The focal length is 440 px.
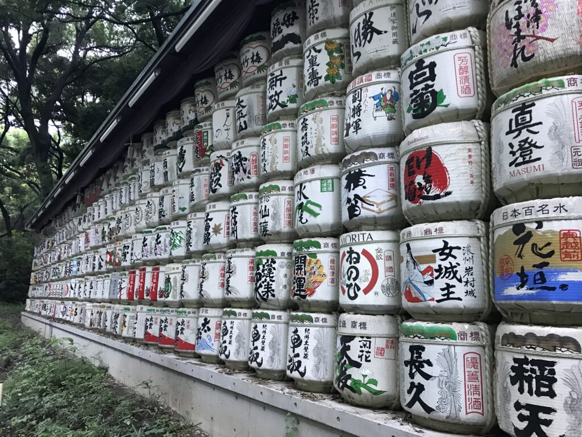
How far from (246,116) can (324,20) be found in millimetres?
1395

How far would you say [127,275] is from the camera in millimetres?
7809

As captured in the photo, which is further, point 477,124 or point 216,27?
point 216,27

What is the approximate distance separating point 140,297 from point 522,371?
6.11 meters

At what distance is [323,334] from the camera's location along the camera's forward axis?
138 inches

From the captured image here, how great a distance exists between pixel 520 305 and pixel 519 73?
1.24 m

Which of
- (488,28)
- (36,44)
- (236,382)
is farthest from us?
(36,44)

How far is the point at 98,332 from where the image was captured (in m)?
8.91

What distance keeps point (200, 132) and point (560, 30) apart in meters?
4.57

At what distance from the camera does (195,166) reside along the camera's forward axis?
6.21 meters

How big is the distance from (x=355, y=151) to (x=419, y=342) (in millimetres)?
1534

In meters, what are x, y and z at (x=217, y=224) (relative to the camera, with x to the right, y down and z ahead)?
(-0.85, 0.07, 5.18)

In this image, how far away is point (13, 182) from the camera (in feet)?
84.9

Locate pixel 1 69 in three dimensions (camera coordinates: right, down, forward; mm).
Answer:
(-13458, -6948, 20625)

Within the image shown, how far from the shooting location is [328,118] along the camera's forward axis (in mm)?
3803

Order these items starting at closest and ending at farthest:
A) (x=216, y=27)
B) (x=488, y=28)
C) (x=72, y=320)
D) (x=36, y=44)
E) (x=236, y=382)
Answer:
(x=488, y=28)
(x=236, y=382)
(x=216, y=27)
(x=72, y=320)
(x=36, y=44)

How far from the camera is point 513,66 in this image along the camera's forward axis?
7.94ft

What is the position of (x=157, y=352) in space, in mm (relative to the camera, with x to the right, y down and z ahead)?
(-1814, 1814, 6004)

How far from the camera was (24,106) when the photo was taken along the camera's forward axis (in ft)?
64.6

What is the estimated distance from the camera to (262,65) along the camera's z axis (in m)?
4.89

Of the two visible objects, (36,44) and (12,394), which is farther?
(36,44)

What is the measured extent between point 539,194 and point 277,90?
2.84 metres

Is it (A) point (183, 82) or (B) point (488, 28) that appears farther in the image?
(A) point (183, 82)
